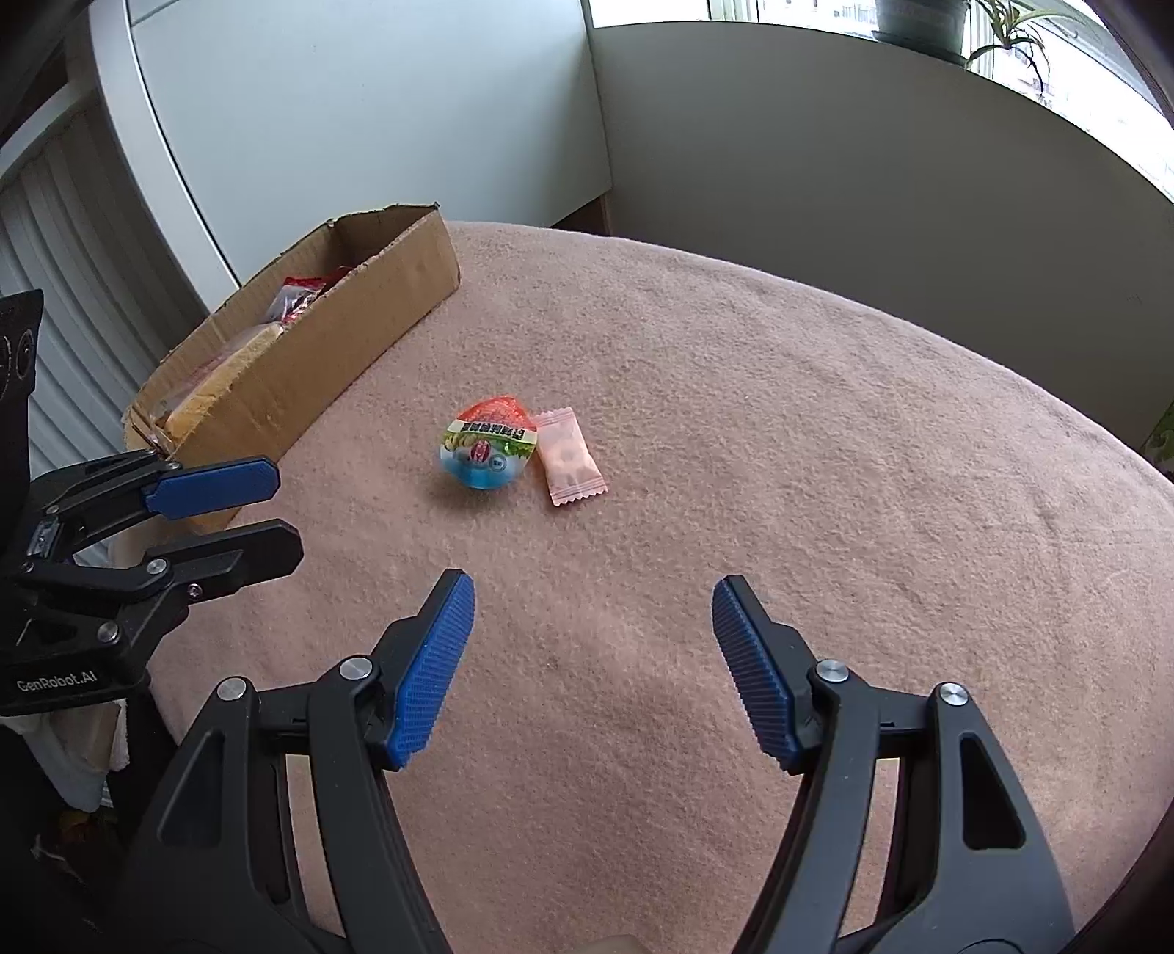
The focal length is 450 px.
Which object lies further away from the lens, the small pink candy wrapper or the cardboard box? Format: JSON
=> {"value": "cardboard box"}
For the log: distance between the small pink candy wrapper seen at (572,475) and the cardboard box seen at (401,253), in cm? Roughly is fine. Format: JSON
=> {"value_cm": 18}
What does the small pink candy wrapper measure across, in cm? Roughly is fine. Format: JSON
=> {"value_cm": 2}
